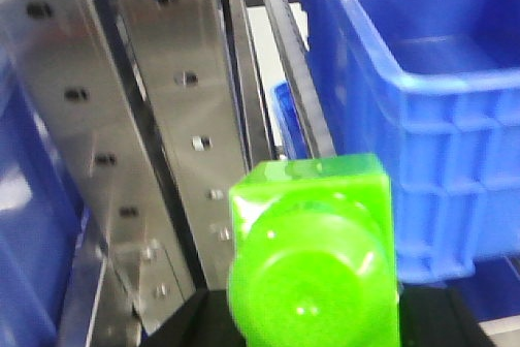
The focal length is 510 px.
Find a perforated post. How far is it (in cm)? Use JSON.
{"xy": [155, 87], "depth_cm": 30.1}
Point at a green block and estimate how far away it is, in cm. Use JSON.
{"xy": [309, 282], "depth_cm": 8.2}
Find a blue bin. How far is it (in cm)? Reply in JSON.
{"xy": [494, 118], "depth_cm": 30.4}
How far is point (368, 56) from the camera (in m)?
0.32
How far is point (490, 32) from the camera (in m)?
0.72
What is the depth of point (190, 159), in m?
0.34
